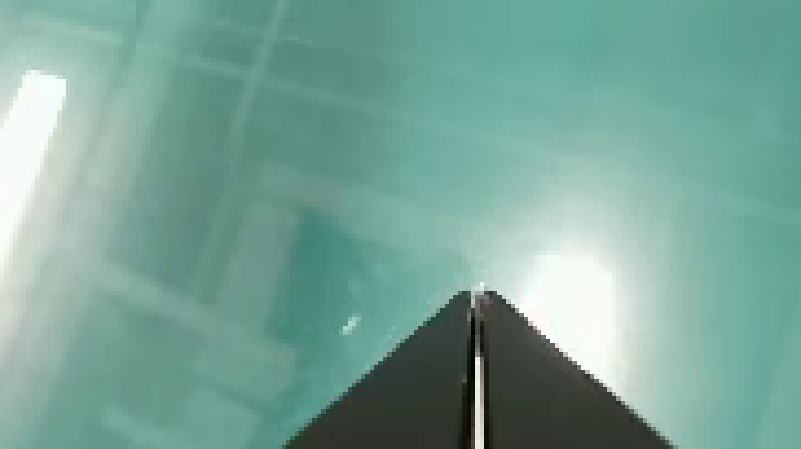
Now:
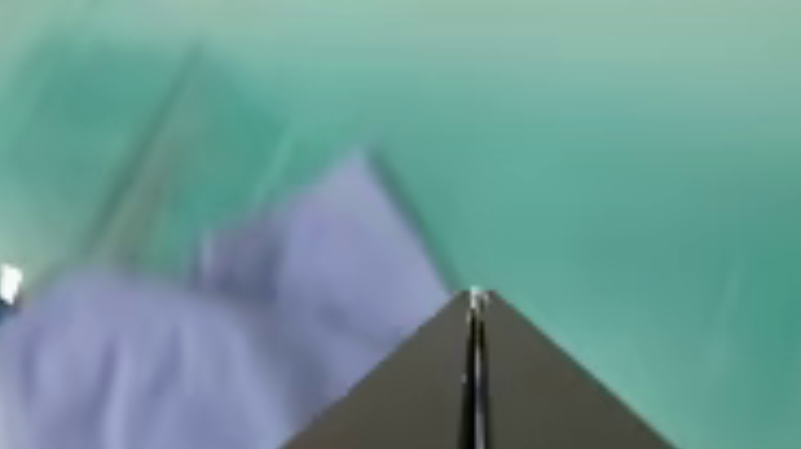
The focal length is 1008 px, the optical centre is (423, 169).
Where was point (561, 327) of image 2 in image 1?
[528, 163]
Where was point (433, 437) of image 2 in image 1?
on the gripper
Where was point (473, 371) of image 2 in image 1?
on the gripper
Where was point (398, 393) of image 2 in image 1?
on the gripper
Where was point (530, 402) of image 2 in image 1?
on the gripper
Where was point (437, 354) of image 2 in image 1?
on the gripper
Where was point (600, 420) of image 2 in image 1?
on the gripper
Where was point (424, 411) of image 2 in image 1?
on the gripper
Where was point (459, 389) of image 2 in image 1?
on the gripper
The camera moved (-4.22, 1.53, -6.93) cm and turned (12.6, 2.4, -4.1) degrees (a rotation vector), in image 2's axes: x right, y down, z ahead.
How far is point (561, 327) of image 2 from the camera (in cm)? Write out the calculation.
In image 1: (528, 163)
Lens distortion: small
With the camera's turn undone = (528, 163) rotated by (-12.6, -2.4, 4.1) degrees = (479, 394)
Disparity in x = 479 − 561 = -82 px
Pixels from centre = 479 − 423 = 56 px
Depth = (focal length × move right − pixels from centre × move ahead) / disparity = (1008 × (-4.22) − 56 × (-6.93)) / (-82) = (-4253.76 − (-388.08)) / (-82) = -3865.68 / (-82) = 47.1 cm
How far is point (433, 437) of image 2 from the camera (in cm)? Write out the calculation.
In image 1: it moves with the camera, so can't triangulate
Estimated depth ≈ 11.5 cm
